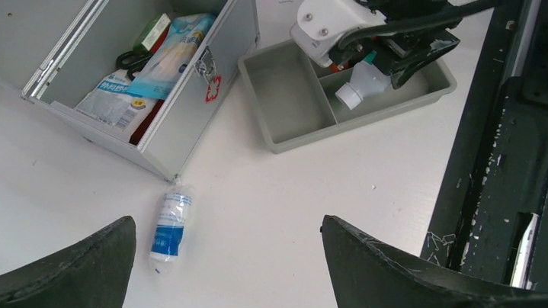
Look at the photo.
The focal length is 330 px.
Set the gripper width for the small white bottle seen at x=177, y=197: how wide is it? Something like 3.2 cm.
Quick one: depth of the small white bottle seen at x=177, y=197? 39.8 cm or so.
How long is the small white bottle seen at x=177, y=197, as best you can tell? Around 11.0 cm long.
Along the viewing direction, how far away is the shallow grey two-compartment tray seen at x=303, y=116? Estimated at 43.6 cm.
